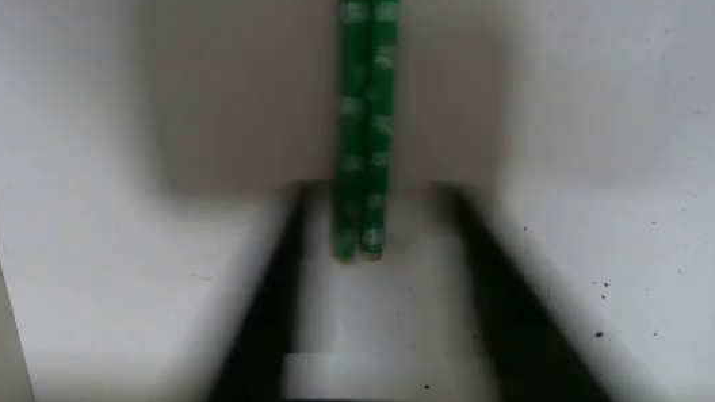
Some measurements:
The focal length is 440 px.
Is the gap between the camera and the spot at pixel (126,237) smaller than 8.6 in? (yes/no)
Yes.

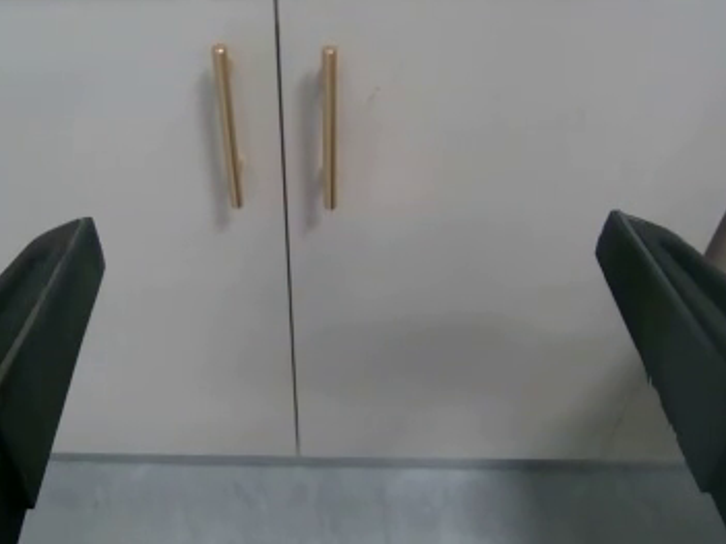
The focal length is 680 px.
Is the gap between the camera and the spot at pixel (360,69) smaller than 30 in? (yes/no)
Yes.

